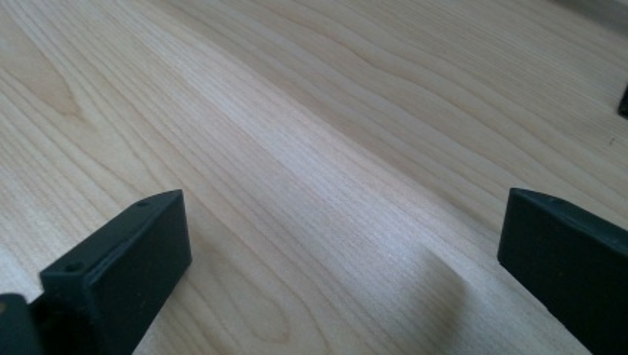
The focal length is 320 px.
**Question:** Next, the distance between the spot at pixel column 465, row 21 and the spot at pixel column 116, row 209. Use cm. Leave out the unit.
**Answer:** 24.8

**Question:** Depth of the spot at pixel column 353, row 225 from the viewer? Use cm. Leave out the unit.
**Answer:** 13.6

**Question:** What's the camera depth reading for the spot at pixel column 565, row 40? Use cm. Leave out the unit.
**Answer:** 23.9

